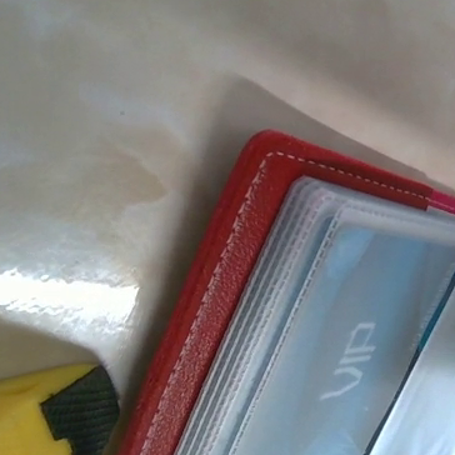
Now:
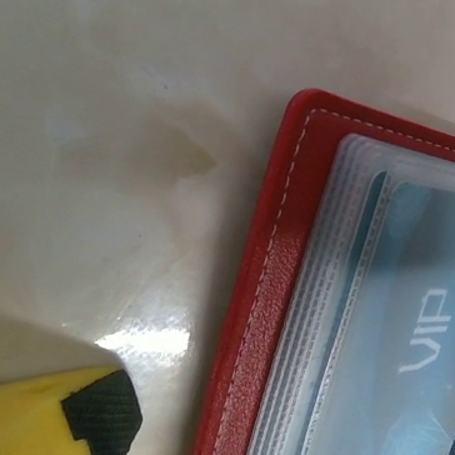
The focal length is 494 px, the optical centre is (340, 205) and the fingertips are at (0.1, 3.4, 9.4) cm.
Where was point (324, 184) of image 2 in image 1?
[272, 223]
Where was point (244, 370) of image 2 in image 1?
[171, 399]
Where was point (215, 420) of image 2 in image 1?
[137, 449]
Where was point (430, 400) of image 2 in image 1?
[347, 421]
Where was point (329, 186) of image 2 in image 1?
[277, 227]
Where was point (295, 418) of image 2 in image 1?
[217, 445]
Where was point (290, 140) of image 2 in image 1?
[244, 179]
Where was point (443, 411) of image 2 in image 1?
[357, 430]
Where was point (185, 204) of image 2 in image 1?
[130, 230]
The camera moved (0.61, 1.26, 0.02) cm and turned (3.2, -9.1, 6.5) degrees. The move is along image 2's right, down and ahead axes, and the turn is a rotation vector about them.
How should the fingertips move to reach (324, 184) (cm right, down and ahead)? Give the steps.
In image 1: (272, 223)
Lens distortion: small
Without the rotation = (272, 223) rotated by (-3.2, 9.1, -6.5) degrees = (355, 254)
Disparity in y = 254 - 184 = 70 px
Pixels from centre = 254 - 205 = 49 px
Depth = (focal length * move down - pixels from centre * move ahead) / disparity = (494 * 1.26 - 49 * 0.02) / 70 = (622.44 - 0.98) / 70 = 621.46 / 70 = 8.9 cm
Right of the camera = (x - centre x) * depth / focal length = (324 - 340) * 8.9 / 494 = -0.3 cm
Down from the camera = (y - centre y) * depth / focal length = (184 - 205) * 8.9 / 494 = -0.4 cm
From the fingertips = (right, down, depth) - fingertips = (-0.3, -0.4, 8.9) - (0.1, 3.4, 9.4) = (-0.4, -3.8, -0.5) cm
Between the fingers? no
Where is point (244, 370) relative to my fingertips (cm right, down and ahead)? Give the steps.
In image 1: (171, 399)
Lens distortion: small
Without the rotation = (171, 399) rotated by (-3.2, 9.1, -6.5) degrees = (276, 437)
Disparity in y = 437 - 370 = 67 px
Pixels from centre = 437 - 205 = 232 px
Depth = (focal length * move down - pixels from centre * move ahead) / disparity = (494 * 1.26 - 232 * 0.02) / 67 = (622.44 - 4.64) / 67 = 617.8 / 67 = 9.2 cm
Right of the camera = (x - centre x) * depth / focal length = (244 - 340) * 9.2 / 494 = -1.8 cm
Down from the camera = (y - centre y) * depth / focal length = (370 - 205) * 9.2 / 494 = 3.1 cm
From the fingertips = (right, down, depth) - fingertips = (-1.8, 3.1, 9.2) - (0.1, 3.4, 9.4) = (-1.9, -0.3, -0.2) cm
Between the fingers? yes
